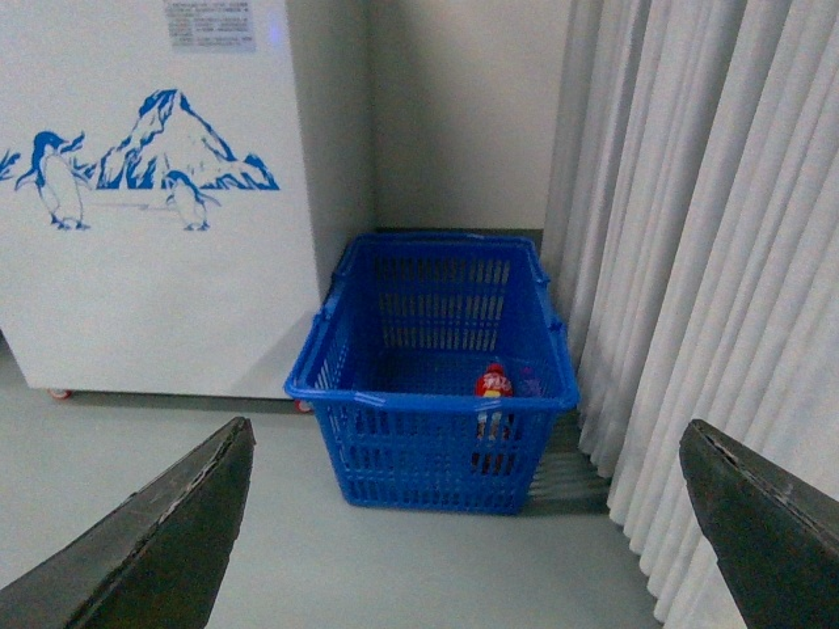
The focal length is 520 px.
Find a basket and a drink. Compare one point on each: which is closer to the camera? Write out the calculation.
Basket: pixel (420, 451), depth ≈ 67.7 cm
Drink: pixel (493, 381), depth ≈ 84.1 cm
Compare the depths: 67.7 < 84.1
Answer: basket
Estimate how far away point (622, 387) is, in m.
0.676
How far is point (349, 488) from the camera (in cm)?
72.5
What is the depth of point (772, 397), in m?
0.410
